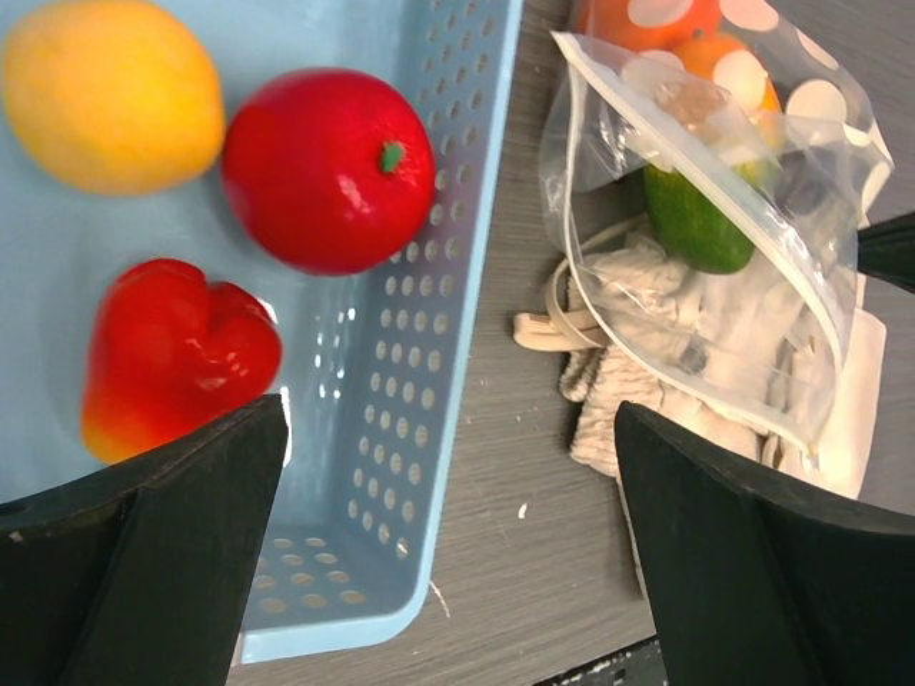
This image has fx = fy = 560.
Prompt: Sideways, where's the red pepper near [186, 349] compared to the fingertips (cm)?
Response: left by 8.6

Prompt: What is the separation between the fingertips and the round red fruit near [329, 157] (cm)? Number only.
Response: 9.7

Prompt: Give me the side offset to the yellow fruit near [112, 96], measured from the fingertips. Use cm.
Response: left by 10.0

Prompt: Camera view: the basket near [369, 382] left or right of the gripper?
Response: left

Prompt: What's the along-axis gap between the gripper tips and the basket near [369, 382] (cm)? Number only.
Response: 7.0

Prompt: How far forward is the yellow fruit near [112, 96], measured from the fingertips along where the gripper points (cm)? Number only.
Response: 7.8

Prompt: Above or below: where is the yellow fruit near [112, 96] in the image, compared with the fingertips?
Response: above

